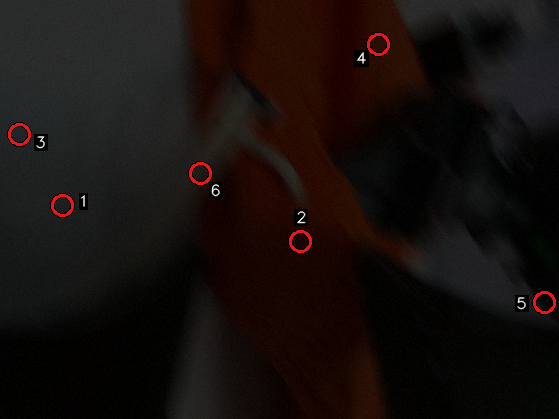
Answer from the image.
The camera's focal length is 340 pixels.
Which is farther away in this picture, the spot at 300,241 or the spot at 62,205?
The spot at 300,241

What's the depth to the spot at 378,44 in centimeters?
20.1 cm

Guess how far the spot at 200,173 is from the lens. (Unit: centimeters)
12.1 cm

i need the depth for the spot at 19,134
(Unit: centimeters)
9.4 cm

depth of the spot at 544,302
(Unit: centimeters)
27.4 cm

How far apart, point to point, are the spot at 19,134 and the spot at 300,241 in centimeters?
9.5 cm

